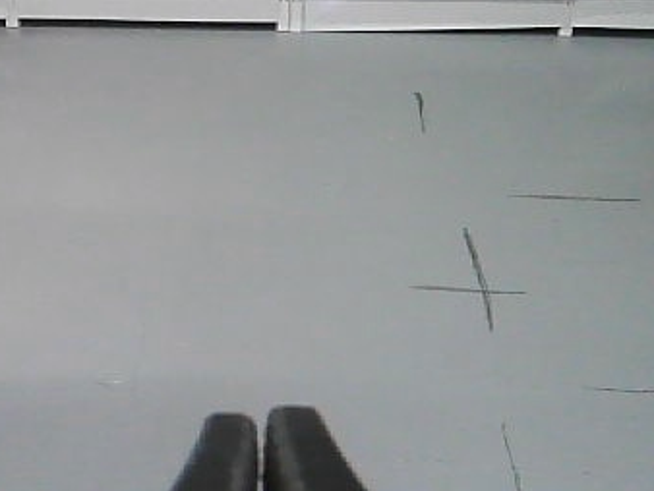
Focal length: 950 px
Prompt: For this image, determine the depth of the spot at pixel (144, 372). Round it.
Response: 1.7 metres.

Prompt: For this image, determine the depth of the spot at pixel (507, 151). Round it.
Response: 2.4 metres.

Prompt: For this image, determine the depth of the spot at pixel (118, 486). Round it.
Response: 1.4 metres.

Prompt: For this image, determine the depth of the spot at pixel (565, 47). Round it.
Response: 3.1 metres.

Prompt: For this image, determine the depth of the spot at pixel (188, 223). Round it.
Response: 2.2 metres.

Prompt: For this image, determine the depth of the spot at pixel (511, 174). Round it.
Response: 2.3 metres.

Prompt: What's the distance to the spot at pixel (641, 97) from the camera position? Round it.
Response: 2.8 metres.

